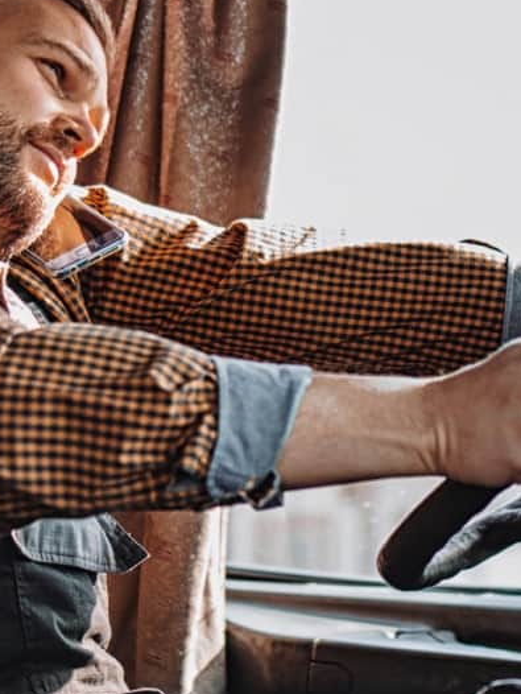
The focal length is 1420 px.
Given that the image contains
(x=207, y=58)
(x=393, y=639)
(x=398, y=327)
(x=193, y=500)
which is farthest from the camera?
(x=207, y=58)

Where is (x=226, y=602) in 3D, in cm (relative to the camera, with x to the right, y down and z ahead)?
(-6, 43, 237)

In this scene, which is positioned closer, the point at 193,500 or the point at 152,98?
the point at 193,500

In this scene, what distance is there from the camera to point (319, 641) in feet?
6.55

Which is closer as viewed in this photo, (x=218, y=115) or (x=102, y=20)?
(x=102, y=20)

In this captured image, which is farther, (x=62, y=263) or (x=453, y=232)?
(x=453, y=232)

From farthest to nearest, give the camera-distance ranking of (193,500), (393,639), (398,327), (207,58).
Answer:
(207,58) > (393,639) > (398,327) > (193,500)

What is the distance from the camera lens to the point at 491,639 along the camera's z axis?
78.7 inches

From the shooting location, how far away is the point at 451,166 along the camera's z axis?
218 cm

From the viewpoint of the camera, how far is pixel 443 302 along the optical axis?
5.25 feet

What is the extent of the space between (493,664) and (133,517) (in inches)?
27.6

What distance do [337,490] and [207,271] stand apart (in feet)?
2.15

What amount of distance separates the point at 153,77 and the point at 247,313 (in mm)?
839

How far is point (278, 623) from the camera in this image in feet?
7.20

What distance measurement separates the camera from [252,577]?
247cm

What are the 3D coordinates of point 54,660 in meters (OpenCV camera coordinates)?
(-0.19, 0.29, 1.29)

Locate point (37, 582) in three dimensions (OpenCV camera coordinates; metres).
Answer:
(-0.21, 0.22, 1.31)

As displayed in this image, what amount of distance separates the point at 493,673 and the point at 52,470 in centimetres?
105

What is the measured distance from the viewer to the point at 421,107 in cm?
221

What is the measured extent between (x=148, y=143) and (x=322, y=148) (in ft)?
0.97

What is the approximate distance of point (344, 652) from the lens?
1.97 metres

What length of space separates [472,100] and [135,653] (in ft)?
3.30

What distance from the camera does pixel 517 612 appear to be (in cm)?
199
